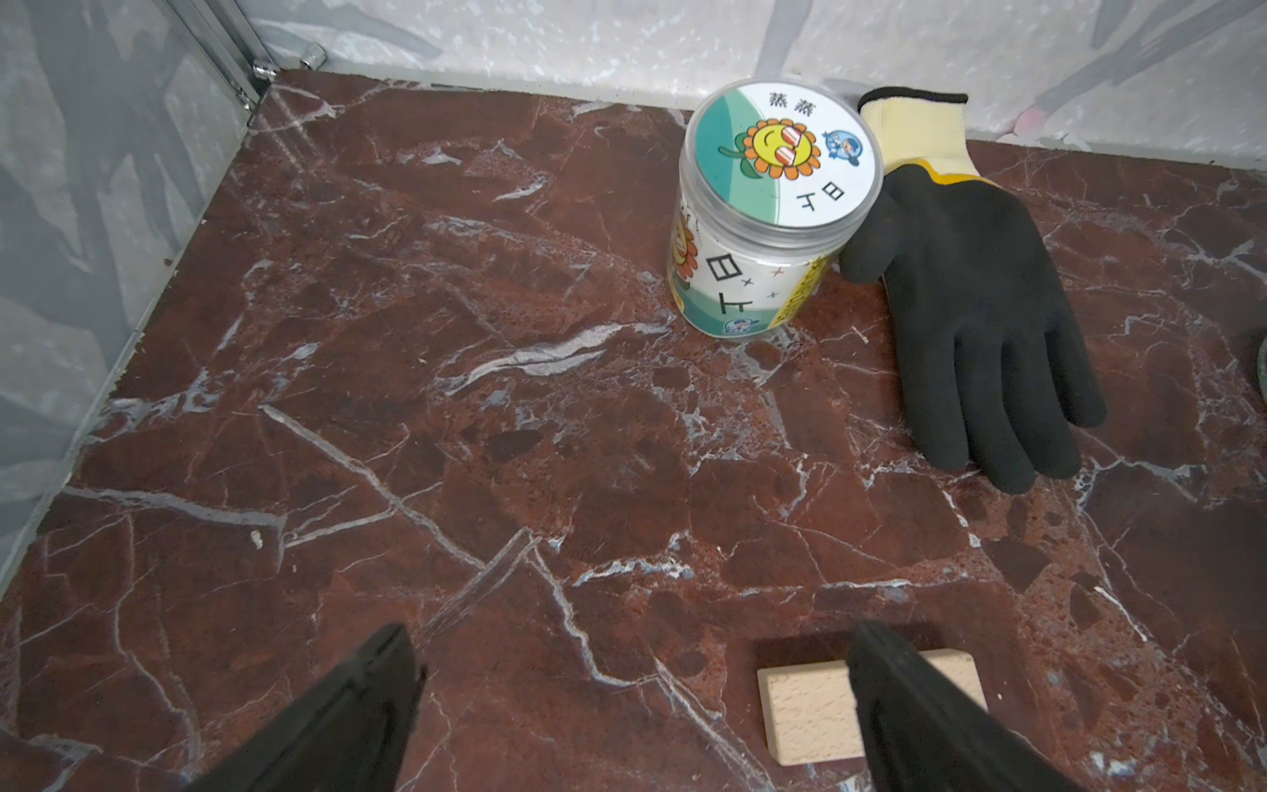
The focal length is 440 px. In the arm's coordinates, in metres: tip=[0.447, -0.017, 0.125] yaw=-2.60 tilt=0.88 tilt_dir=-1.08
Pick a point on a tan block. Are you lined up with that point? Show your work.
Tan block: at (807, 694)
Where the gripper would land if lowered vertically: (618, 622)
Gap right in the image ≈ 0.076 m
Gap up in the image ≈ -0.025 m
Image right, in the arm's axes = (cos(yaw), sin(yaw)) = (cos(-2.60), sin(-2.60)) = (-0.857, -0.516)
Image up, in the arm's axes = (-sin(yaw), cos(yaw)) = (0.516, -0.857)
Move = gap right * image right + gap up * image up = 0.076 * (-0.857, -0.516) + (-0.025) * (0.516, -0.857) = (-0.078, -0.018) m
New position = tip + move = (0.447, -0.017) + (-0.078, -0.018) = (0.369, -0.035) m
Length of the move = sqrt((-0.078)^2 + (-0.018)^2) = 0.080 m
Lined up (within 0.02 m)? 0.080 >= 0.02, so no
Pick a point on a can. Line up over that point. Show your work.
Can: at (780, 171)
Where the gripper would land if lowered vertically: (618, 622)
Gap right in the image ≈ 0.063 m
Gap up in the image ≈ 0.158 m
Image right, in the arm's axes = (cos(yaw), sin(yaw)) = (cos(-2.60), sin(-2.60)) = (-0.857, -0.516)
Image up, in the arm's axes = (-sin(yaw), cos(yaw)) = (0.516, -0.857)
Move = gap right * image right + gap up * image up = 0.063 * (-0.857, -0.516) + 0.158 * (0.516, -0.857) = (0.028, -0.168) m
New position = tip + move = (0.447, -0.017) + (0.028, -0.168) = (0.475, -0.185) m
Length of the move = sqrt(0.028^2 + (-0.168)^2) = 0.170 m
Lined up to begin with (within 0.02 m)? 0.170 >= 0.02, so no
